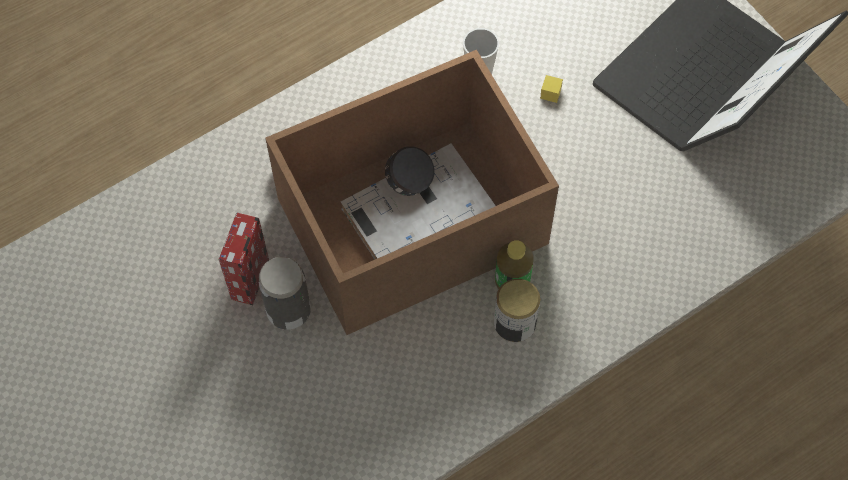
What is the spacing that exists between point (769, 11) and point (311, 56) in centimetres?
115.7

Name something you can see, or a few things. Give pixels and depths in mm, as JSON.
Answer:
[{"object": "block", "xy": [551, 88], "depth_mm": 2613}, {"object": "can", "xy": [409, 171], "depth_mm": 2482}]

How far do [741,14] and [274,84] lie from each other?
1.22 meters

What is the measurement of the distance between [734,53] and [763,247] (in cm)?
40.7

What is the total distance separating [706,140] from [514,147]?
0.36m

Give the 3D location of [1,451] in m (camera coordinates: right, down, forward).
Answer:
(-0.708, 0.354, 2.341)

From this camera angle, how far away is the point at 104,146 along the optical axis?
335.4 cm

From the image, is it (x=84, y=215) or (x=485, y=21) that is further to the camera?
(x=485, y=21)

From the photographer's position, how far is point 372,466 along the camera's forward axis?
232.6 centimetres

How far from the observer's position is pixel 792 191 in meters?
2.55

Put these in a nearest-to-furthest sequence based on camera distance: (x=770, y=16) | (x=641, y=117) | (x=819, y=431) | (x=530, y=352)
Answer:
(x=530, y=352), (x=641, y=117), (x=819, y=431), (x=770, y=16)

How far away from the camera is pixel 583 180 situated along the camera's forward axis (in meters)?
2.56

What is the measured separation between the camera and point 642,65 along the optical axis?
8.728 ft

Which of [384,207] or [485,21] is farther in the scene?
[485,21]

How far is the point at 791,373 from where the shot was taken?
10.140 feet

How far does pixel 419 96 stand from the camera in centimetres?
244.9

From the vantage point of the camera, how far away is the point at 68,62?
3461 millimetres

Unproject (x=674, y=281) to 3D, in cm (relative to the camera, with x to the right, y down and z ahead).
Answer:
(44.4, 7.3, 247.4)
